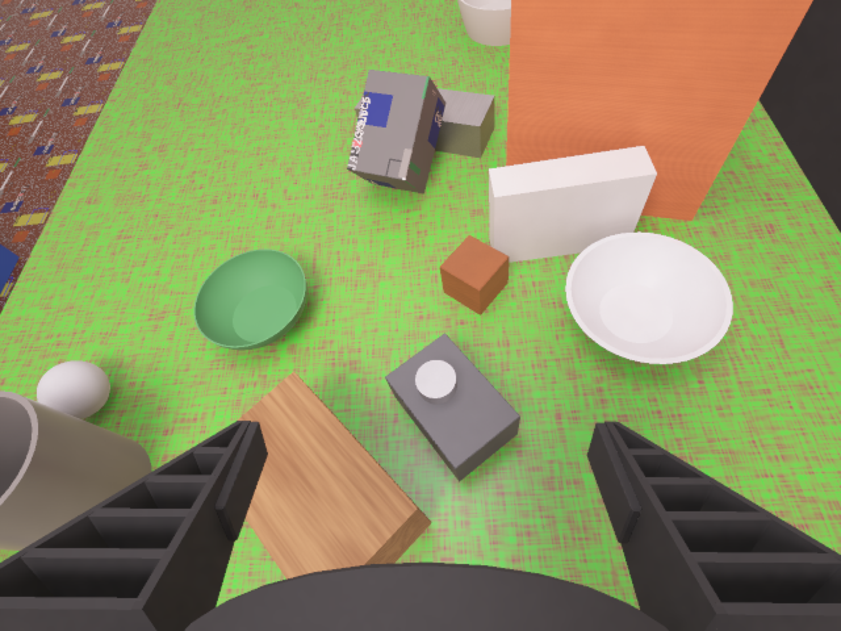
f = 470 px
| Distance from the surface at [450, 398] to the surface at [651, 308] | 15.2 centimeters |
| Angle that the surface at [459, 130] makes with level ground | 89° |
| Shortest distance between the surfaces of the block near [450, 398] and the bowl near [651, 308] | 6.6 centimeters |
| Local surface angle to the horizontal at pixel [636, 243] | 56° |
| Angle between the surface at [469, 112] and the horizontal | 0° |
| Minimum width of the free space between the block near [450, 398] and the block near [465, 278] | 3.7 centimeters |
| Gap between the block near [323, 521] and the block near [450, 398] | 2.6 centimeters |
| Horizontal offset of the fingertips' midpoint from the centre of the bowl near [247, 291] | 19.8 centimeters |
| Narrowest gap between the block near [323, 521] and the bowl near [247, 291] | 5.1 centimeters |
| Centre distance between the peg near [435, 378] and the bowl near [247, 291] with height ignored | 15.2 centimeters |
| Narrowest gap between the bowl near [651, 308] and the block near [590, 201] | 0.8 centimeters |
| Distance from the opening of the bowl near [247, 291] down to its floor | 2.5 centimeters |
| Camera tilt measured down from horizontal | 59° |
